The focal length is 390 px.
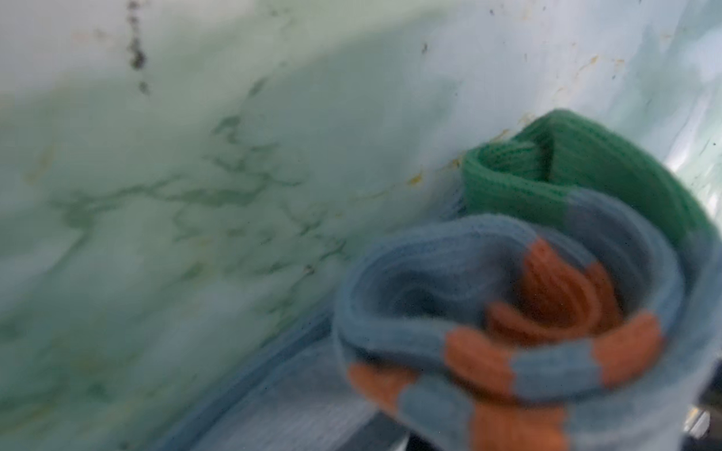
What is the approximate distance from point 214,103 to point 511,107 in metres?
0.063

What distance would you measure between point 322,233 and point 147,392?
3.7 cm

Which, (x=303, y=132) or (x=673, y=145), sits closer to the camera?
(x=303, y=132)

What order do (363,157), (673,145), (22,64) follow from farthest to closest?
(673,145), (363,157), (22,64)

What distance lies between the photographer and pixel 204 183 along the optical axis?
0.070 metres

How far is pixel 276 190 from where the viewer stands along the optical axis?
74 millimetres

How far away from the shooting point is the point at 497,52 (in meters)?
0.080

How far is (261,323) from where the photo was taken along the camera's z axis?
3.26 inches

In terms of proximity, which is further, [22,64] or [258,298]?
[258,298]

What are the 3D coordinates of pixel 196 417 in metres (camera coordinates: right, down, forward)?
(-0.029, 0.032, 0.084)

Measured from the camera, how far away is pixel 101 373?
0.247 feet

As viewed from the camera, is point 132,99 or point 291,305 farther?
point 291,305

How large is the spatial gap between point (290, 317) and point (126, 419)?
2.9cm

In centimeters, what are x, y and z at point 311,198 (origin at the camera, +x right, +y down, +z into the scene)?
(-0.8, -0.5, 7.7)

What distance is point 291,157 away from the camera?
73mm

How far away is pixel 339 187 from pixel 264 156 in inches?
0.59

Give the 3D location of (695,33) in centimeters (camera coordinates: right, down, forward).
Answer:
(11.3, -6.0, 10.5)

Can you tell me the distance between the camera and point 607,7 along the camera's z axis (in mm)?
87

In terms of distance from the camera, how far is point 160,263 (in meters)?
0.072

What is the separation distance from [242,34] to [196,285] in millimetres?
40

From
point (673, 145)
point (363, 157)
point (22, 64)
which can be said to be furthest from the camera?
point (673, 145)

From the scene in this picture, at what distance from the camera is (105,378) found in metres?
0.076
